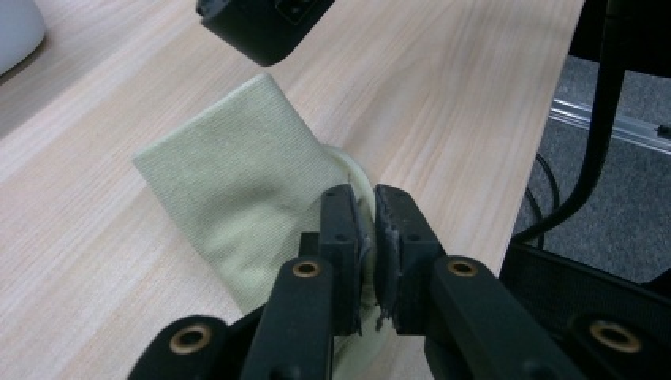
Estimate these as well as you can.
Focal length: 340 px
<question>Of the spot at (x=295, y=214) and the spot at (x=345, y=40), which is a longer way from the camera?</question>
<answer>The spot at (x=345, y=40).</answer>
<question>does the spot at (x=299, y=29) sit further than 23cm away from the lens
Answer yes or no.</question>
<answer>No.</answer>
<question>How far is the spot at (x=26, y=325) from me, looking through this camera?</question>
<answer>Around 11.4cm.</answer>
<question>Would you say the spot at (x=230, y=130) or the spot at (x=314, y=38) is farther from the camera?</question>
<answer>The spot at (x=314, y=38).</answer>
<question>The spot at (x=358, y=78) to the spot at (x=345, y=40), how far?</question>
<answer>Around 3.0cm.</answer>
